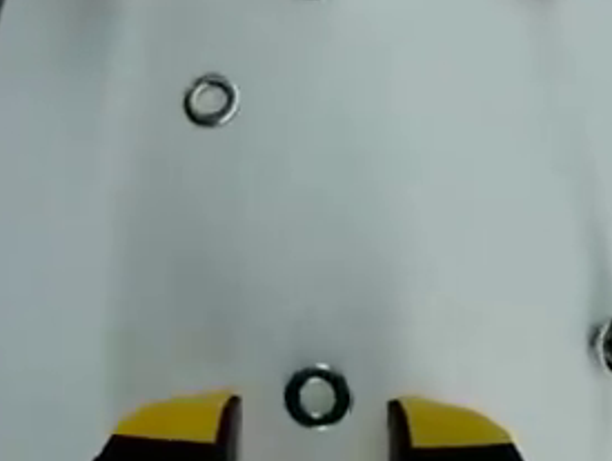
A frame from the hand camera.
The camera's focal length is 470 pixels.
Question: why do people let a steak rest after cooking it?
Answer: resting helps the meat hold onto its juices when you cut it.

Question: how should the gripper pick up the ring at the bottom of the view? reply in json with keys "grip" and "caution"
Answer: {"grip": "center it between the fingers and close gently on its outer edges", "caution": "keep the fingertips low but don't scrape the surface"}

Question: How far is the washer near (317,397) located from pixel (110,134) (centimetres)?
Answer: 10.9 cm.

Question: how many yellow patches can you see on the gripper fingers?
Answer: there are two, one on each finger.

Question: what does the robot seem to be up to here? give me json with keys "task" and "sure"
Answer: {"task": "probably lining up to pick up a small metal ring", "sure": false}

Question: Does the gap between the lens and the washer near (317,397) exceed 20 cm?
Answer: No.

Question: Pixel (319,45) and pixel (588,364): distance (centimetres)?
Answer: 14.1 cm.

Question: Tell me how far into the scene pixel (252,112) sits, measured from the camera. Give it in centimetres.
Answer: 14.9 cm.

